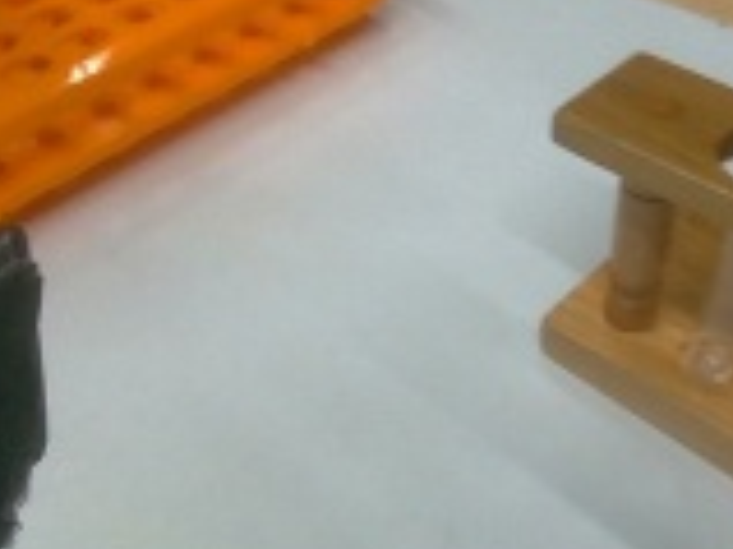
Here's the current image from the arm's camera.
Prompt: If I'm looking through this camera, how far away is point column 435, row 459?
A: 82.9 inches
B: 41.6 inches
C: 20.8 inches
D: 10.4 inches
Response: D

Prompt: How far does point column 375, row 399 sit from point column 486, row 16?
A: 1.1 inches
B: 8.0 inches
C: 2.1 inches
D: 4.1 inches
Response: B

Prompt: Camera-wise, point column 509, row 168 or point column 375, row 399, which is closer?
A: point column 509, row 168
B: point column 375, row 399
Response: B

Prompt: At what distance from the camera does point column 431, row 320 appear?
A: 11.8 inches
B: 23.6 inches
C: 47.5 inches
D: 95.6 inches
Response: A

